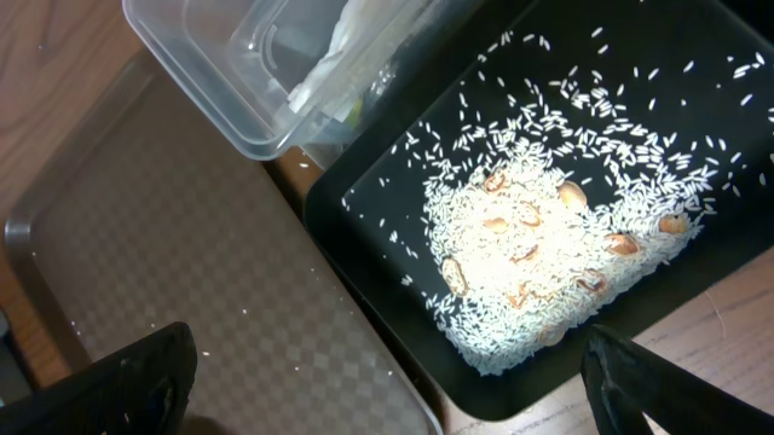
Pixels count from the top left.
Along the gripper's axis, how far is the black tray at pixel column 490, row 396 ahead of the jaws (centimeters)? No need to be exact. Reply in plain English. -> The forward offset of the black tray at pixel column 490, row 396 from the gripper's fingertips along the gripper's axis is 11 cm.
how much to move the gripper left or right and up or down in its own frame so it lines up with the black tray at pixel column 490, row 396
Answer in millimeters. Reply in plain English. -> In the tool frame, pointing the fingers straight at the black tray at pixel column 490, row 396 calls for a shift of 69 mm to the right and 143 mm down.
